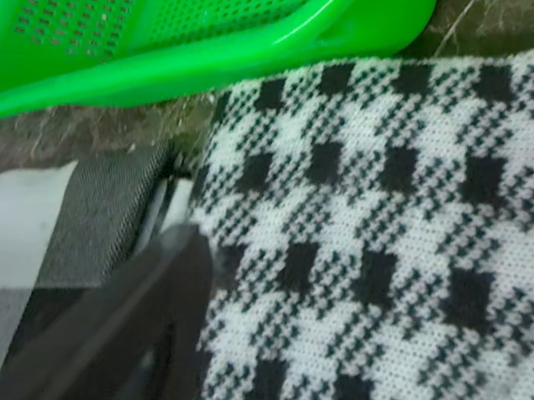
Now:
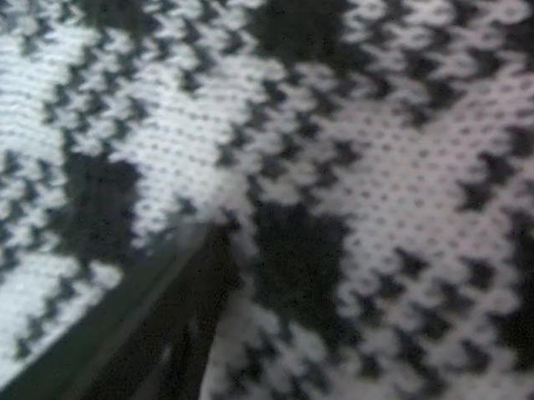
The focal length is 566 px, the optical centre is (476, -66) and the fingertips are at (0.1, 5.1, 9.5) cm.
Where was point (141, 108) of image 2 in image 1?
[403, 228]
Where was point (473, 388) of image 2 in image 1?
out of view
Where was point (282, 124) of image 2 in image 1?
[469, 232]
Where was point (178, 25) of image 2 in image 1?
[426, 190]
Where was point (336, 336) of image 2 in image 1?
[484, 330]
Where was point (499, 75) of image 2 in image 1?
out of view
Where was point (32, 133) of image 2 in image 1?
[347, 242]
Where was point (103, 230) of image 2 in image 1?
[376, 288]
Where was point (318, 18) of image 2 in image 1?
[488, 185]
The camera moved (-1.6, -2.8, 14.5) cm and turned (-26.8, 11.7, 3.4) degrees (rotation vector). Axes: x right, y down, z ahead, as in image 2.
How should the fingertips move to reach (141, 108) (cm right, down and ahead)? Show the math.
Match in image 1: (403, 228)
Lens distortion: small
Without the rotation = (403, 228) rotated by (26.8, -11.7, -3.4) degrees = (304, -48)
Disparity in x = 304 - 141 = 163 px
Pixels from centre = 304 - 476 = -172 px
Depth = (focal length · move right - pixels from centre · move ahead) / disparity = (566 · (-1.6) - (-172) · 14.5) / 163 = (-905.6 - (-2494)) / 163 = 1588.4 / 163 = 9.7 cm
Right of the camera ≈ -5.8 cm
Down from the camera ≈ 2.8 cm
From the fingertips = (right, down, depth) - fingertips = (-5.8, 2.8, 9.7) - (0.1, 5.1, 9.5) = (-5.9, -2.3, 0.2) cm
Between the fingers? no
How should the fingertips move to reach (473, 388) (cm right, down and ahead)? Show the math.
Match in image 1: out of view, so can't triangulate
Estimated depth ≈ 8.0 cm
Right of the camera ≈ -0.1 cm
Down from the camera ≈ 6.0 cm
From the fingertips = (right, down, depth) - fingertips = (-0.1, 6.0, 8.0) - (0.1, 5.1, 9.5) = (-0.2, 0.9, -1.5) cm
Between the fingers? yes
